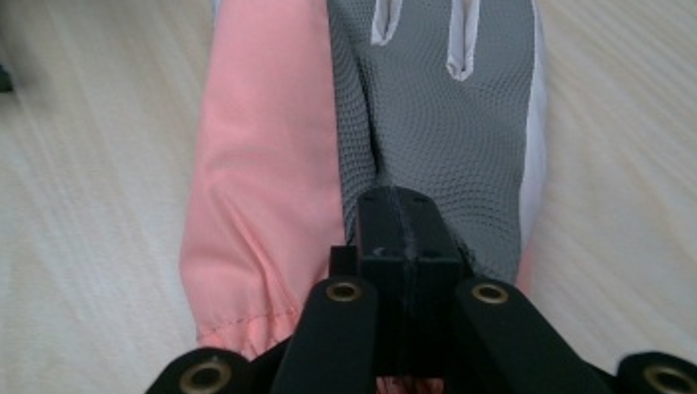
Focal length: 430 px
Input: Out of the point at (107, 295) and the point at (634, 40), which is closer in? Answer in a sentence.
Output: Between the point at (107, 295) and the point at (634, 40), the one that comes first in depth is the point at (107, 295).
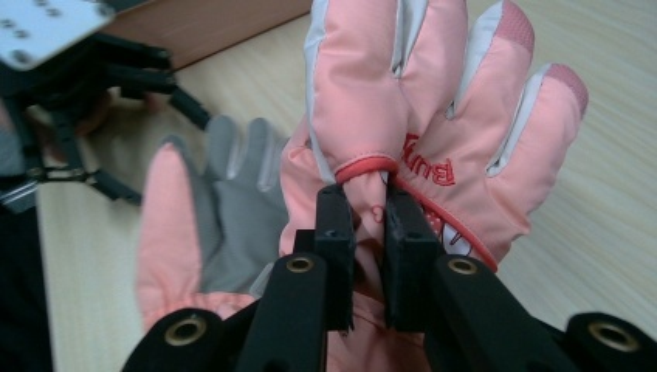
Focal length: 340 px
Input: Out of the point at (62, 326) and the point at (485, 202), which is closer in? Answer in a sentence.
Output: Between the point at (62, 326) and the point at (485, 202), the one that comes first in depth is the point at (485, 202).
